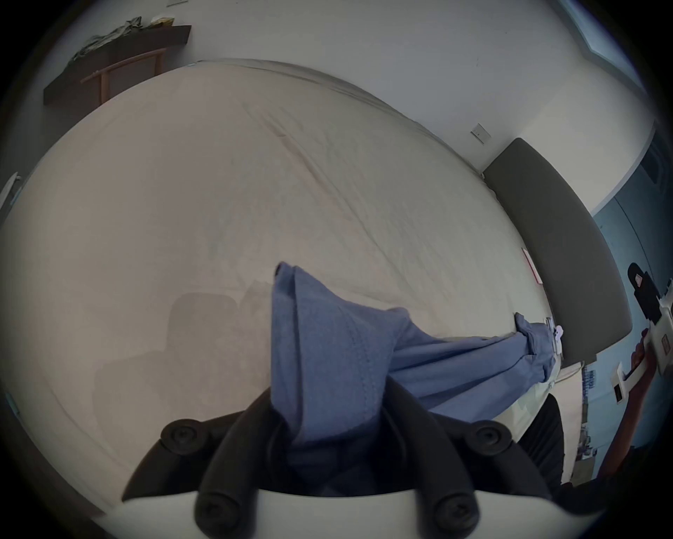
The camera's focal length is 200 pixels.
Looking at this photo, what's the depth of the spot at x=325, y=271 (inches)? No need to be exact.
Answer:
7 in
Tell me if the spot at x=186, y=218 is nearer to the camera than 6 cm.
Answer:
nope
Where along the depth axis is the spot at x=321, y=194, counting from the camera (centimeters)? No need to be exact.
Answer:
23 cm
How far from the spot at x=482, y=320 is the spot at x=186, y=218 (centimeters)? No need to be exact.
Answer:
41 cm
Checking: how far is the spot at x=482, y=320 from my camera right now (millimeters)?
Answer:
261 mm
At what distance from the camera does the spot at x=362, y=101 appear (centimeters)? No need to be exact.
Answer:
67 cm
